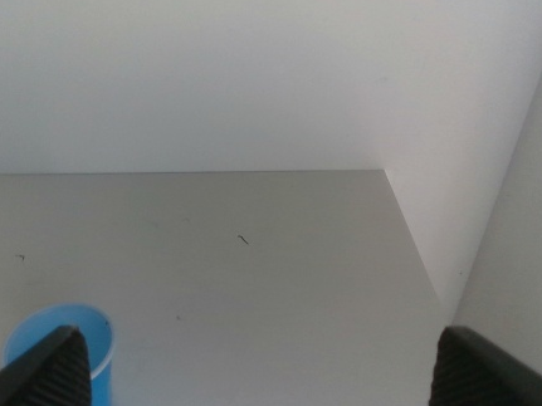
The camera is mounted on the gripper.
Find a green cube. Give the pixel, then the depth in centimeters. no green cube visible
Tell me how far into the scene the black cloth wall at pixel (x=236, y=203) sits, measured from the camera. black cloth wall not found
Where in the image do you see a side wall, and how far from the camera (in centimeters)? (x=536, y=213), 65.2 cm
i need the depth for point (x=50, y=103) ~59.2 cm
what is distance of the cup to the camera ~37.7 cm
I'd like to know the distance between point (x=512, y=128) and point (x=531, y=313). ~21.1 cm
